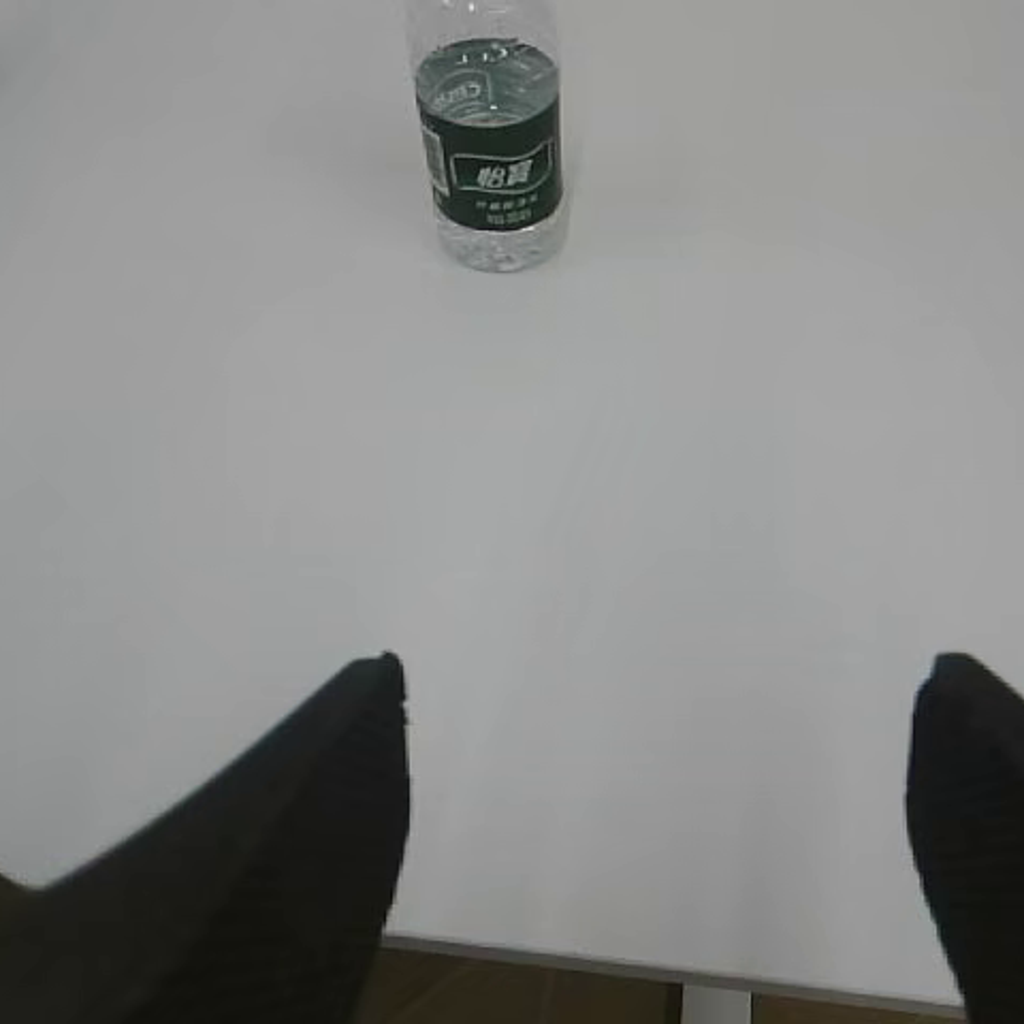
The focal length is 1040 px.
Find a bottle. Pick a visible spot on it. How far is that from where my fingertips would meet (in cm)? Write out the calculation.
Where the fingertips would meet: at (653, 694), depth ≈ 12.1 cm
Bottle: at (485, 73), depth ≈ 40.6 cm
Ahead = object depth - fingertip depth = 40.6 - 12.1 = 28.5 cm
Right of the fingertips ≈ -6.8 cm
Down from the fingertips ≈ -18.0 cm
Total distance = sqrt(ahead^2 + right^2 + down^2) = sqrt(28.5^2 + (-6.8)^2 + (-18.0)^2) = 34.4 cm
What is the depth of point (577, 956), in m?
0.32
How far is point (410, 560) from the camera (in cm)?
39.0
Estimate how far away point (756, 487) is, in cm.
42.4
